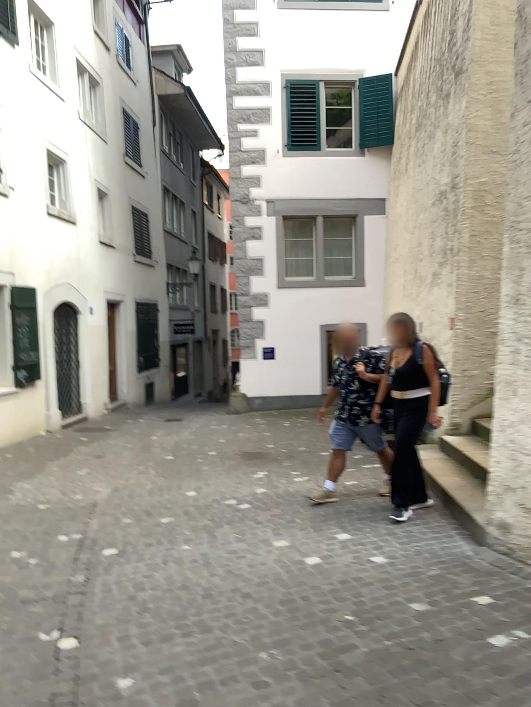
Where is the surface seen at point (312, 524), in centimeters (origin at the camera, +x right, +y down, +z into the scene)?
(39, 145, 477)

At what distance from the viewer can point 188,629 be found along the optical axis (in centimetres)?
324

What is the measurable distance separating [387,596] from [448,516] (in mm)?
1398

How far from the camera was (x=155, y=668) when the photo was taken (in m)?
2.89

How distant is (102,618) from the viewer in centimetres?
354

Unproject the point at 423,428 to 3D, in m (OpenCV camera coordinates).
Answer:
(1.26, 0.65, 4.68)

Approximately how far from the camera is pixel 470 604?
3.06 meters

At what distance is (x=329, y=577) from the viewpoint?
12.0 feet

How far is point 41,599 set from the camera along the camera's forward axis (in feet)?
12.9

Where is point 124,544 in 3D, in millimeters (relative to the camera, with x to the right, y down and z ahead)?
(-1168, 1658, 4934)

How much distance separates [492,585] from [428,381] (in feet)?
5.74

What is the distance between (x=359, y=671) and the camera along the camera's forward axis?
2.61m

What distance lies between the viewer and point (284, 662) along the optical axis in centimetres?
276

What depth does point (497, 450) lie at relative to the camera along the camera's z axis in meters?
3.87

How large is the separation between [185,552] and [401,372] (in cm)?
220
